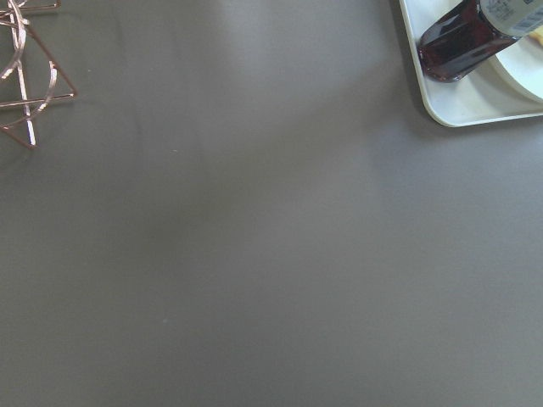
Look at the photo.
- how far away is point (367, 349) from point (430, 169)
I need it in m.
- About 0.198 meters, straight-line.
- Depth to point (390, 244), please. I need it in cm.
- Point (390, 244) sits about 40.0 centimeters away.
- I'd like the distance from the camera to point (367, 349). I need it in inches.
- I'd say 15.0 inches.
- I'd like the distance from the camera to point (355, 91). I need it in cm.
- Looks like 41.4 centimeters.
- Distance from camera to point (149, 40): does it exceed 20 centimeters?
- yep
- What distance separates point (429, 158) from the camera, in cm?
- It's roughly 42.2 centimeters from the lens.
